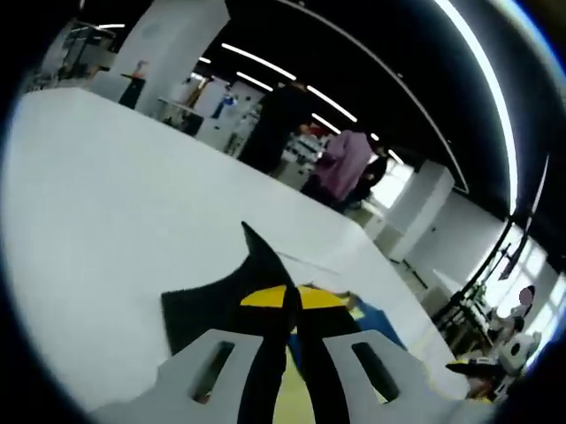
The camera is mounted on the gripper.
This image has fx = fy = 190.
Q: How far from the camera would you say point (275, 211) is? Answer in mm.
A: 612 mm.
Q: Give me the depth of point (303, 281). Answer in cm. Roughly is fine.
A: 37 cm.
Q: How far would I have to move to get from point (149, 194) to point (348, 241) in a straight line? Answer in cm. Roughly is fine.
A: 73 cm.
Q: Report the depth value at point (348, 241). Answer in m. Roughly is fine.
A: 0.76 m.
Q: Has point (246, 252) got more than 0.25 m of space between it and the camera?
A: Yes.
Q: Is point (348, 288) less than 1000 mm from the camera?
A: Yes.
